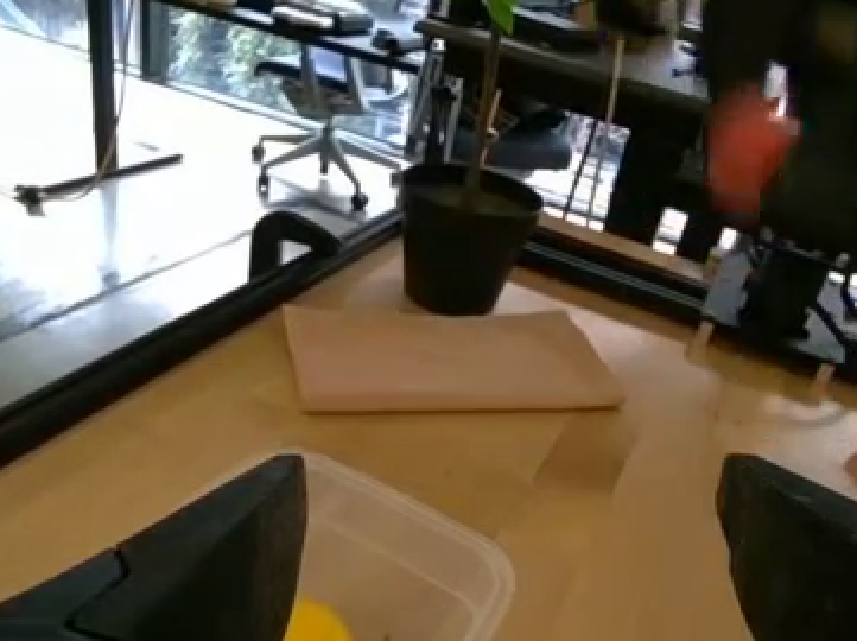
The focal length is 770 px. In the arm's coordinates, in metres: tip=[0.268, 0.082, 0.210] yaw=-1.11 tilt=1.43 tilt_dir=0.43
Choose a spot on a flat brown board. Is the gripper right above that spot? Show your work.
Flat brown board: at (449, 364)
Going straight down, the gripper lands: below the image
Error right in the image: about 0.033 m
Error up in the image: about 0.395 m
Image right, in the arm's axes = (cos(yaw), sin(yaw)) = (cos(-1.11), sin(-1.11)) = (0.445, -0.896)
Image up, in the arm's axes = (-sin(yaw), cos(yaw)) = (0.896, 0.445)
Move = error right * image right + error up * image up = 0.033 * (0.445, -0.896) + 0.395 * (0.896, 0.445) = (0.369, 0.146) m
Target = tip + move = (0.268, 0.082) + (0.369, 0.146) = (0.637, 0.228) m
Length of the move = sqrt(0.369^2 + 0.146^2) = 0.397 m
Lined up (within 0.02 m)? 0.397 >= 0.02, so no
